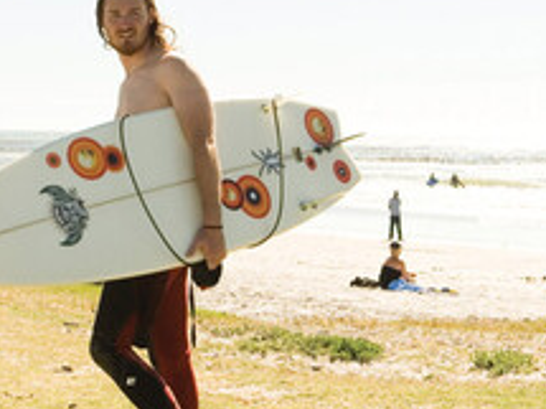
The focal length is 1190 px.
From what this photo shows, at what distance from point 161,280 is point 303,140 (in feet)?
4.18

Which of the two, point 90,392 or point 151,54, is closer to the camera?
point 151,54

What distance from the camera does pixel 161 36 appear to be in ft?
17.6

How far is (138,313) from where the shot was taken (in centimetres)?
544

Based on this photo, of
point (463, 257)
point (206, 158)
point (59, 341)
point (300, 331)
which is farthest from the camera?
point (463, 257)

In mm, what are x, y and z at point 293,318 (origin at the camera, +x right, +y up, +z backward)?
(306, -1758, -18658)

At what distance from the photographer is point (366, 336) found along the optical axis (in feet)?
43.2

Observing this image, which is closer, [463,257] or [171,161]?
[171,161]

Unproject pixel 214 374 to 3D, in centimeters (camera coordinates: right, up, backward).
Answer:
(-45, -130, -925)

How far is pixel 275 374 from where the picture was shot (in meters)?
9.41

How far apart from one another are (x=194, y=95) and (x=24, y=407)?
3.06 metres

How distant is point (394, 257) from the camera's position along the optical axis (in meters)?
27.4

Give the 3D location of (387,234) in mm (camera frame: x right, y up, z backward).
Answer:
(4438, -1166, -46972)

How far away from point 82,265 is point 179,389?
75 cm

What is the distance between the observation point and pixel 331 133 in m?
6.39

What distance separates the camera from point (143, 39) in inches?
210

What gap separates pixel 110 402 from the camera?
7.78 metres

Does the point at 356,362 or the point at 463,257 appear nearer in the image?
the point at 356,362

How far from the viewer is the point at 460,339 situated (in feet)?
42.8

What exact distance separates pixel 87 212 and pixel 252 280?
2186cm

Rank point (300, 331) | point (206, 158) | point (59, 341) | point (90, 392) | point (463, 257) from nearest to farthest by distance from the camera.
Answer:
1. point (206, 158)
2. point (90, 392)
3. point (59, 341)
4. point (300, 331)
5. point (463, 257)

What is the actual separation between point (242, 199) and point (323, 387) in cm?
322

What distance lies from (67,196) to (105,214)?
1.02 ft
